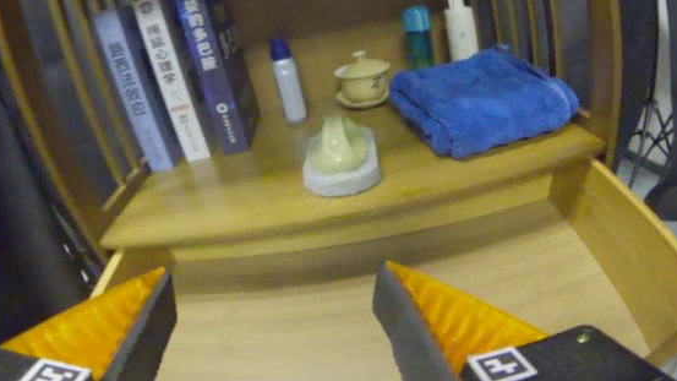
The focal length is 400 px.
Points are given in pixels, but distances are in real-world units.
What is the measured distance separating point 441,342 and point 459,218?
1.333 ft

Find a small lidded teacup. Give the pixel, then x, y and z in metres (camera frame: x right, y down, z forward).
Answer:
[364, 79], at (0.039, -0.174, 0.535)

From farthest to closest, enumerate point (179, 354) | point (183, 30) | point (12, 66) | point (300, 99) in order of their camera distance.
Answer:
point (300, 99) > point (183, 30) > point (179, 354) > point (12, 66)

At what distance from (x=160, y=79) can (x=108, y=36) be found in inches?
3.66

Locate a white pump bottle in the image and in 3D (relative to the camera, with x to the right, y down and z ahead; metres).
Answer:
[460, 18], at (0.191, -0.277, 0.523)

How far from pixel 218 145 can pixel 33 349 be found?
48.9 centimetres

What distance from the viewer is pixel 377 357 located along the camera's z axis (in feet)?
1.162

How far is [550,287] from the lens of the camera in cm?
37.8

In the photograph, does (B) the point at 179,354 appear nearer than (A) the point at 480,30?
Yes

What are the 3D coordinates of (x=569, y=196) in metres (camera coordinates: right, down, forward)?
(0.284, 0.022, 0.435)

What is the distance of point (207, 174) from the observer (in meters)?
0.468

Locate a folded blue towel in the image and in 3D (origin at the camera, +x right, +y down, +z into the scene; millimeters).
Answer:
[481, 101], at (153, -100, 395)

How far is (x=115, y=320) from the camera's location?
0.104 metres

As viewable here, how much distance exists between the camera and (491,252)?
0.440m

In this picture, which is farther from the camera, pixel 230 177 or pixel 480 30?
pixel 480 30

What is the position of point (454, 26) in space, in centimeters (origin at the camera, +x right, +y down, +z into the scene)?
(18.2, -26.7, 53.2)

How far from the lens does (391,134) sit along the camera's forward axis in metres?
0.485

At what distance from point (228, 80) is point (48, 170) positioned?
248 mm

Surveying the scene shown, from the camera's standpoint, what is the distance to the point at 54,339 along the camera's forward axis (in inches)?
3.33

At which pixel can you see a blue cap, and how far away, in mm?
(280,49), 519 mm

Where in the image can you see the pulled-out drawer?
(629,255)

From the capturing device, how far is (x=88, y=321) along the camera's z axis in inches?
3.92

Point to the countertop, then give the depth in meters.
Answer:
[214, 205], 0.403 meters
